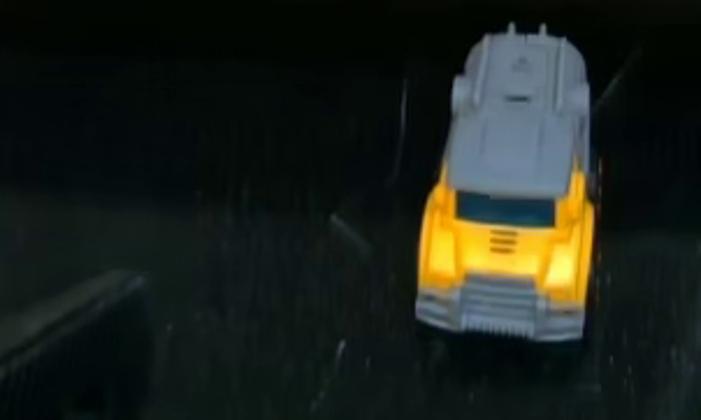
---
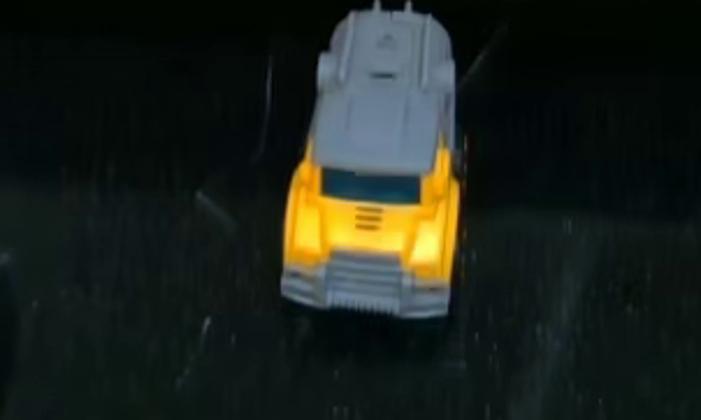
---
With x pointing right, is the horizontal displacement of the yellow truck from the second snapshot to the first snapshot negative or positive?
positive
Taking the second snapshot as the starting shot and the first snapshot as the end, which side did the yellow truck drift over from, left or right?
left
